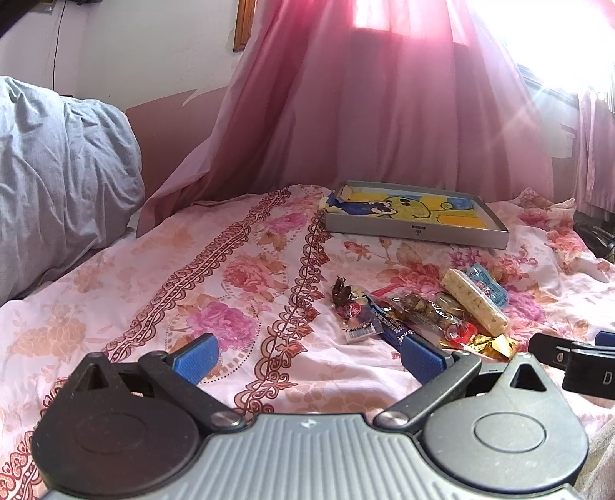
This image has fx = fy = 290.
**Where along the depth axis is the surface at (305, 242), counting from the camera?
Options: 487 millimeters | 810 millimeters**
487 millimeters

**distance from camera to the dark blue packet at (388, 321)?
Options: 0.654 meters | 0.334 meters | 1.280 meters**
0.334 meters

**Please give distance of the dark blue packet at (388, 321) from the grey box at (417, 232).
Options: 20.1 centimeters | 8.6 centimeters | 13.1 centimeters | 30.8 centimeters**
20.1 centimeters

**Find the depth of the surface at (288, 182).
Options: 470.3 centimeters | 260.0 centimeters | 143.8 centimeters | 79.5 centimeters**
79.5 centimeters

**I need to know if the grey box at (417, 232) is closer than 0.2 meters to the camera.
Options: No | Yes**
No

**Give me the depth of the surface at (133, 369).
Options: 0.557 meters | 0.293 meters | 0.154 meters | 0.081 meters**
0.081 meters

